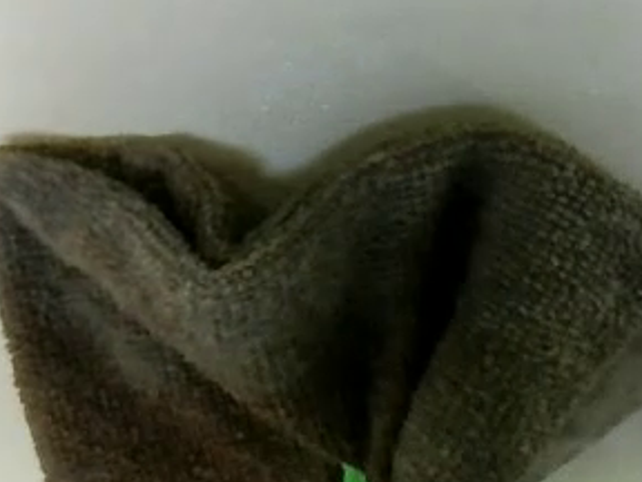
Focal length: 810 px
> What depth does the camera see the cloth located at [235, 315] at?
12.4 cm.
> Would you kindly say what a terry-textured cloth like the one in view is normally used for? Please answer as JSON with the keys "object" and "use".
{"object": "cloth", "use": "wiping or drying things"}
> Say how far the cloth located at [235, 315] is from the surface at [451, 184].
3.9 cm.
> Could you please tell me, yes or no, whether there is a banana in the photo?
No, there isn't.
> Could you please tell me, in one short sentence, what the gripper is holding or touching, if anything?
The gripper itself can't be clearly seen, but a small green tip at the bottom edge appears to be touching a dark brown cloth.
> The surface at [451, 184] is how far from the camera?
12.2 cm.
